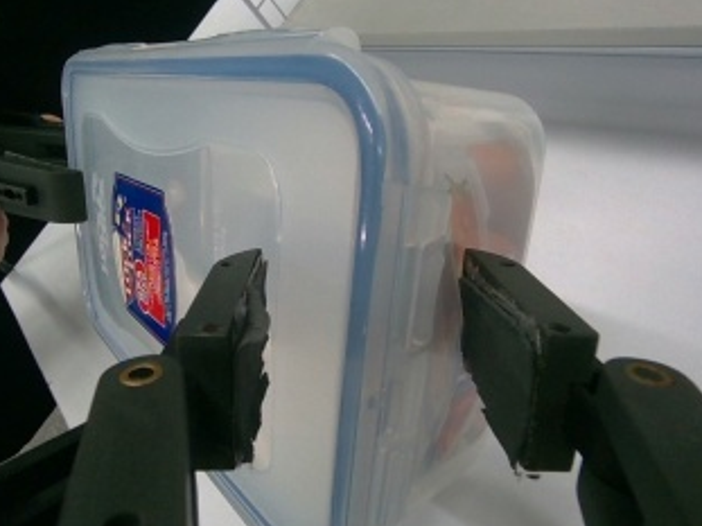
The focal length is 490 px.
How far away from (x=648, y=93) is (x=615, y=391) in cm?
17.8

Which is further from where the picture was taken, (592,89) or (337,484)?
(592,89)

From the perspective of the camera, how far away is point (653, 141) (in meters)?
0.190

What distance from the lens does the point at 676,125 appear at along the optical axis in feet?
0.615

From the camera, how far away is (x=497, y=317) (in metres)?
0.084

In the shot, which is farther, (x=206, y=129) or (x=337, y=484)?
(x=206, y=129)

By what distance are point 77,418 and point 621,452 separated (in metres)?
0.321

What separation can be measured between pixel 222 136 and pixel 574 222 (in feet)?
0.448

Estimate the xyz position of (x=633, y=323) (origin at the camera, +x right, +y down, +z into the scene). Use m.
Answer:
(0.093, 0.020, 0.167)

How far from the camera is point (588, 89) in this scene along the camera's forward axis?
216 mm

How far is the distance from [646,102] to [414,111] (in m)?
0.161

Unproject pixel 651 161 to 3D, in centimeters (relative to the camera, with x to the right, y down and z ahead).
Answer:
(11.0, -3.8, 18.7)

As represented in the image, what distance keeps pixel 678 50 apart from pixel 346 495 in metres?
0.207

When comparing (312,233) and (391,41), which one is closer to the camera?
(312,233)

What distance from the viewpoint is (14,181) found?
0.194 m

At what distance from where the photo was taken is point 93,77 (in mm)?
194

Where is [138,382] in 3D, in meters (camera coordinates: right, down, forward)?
(-0.028, 0.016, 0.064)

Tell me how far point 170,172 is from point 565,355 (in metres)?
0.138

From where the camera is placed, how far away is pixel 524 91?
0.234 meters

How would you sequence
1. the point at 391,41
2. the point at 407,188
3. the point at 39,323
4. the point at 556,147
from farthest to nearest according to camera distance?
the point at 39,323, the point at 391,41, the point at 556,147, the point at 407,188

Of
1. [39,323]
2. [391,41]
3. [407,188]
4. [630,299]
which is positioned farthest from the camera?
[39,323]

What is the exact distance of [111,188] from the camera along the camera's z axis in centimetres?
19.8

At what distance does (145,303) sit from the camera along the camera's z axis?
191mm
